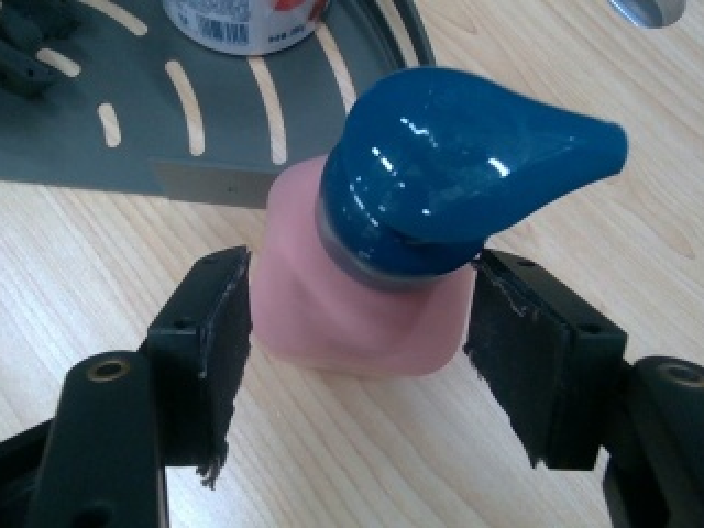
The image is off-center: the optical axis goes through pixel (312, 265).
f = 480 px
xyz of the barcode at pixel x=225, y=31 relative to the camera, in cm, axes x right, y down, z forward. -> (-4.2, -11.2, 22.8)
